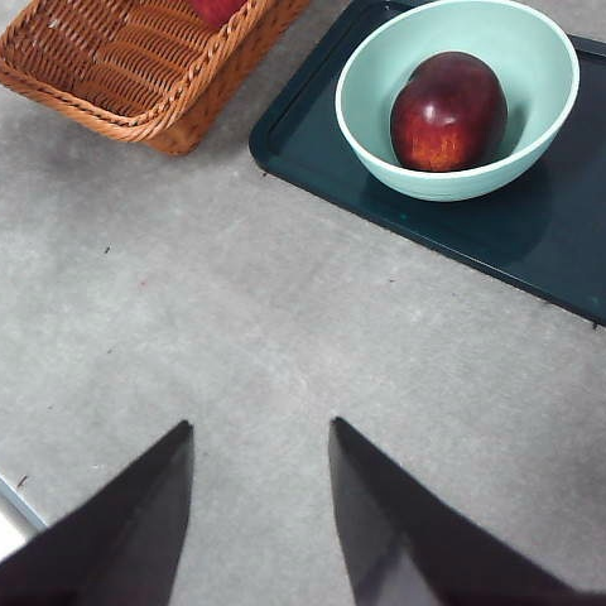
If the fingertips moved straight toward the dark teal tray at (564,234) and could travel 50 cm, would they fall short of it?
no
To get to the mint-green ceramic bowl at (524,47), what vertical direction in the photo does the dark teal tray at (564,234) need to move in?
up
Which sideways direction is away from the mint-green ceramic bowl at (524,47) for the gripper, left or right?
left
Looking at this image, if the gripper moves 10 cm forward, will the fingertips stop short of the mint-green ceramic bowl at (524,47)?
yes
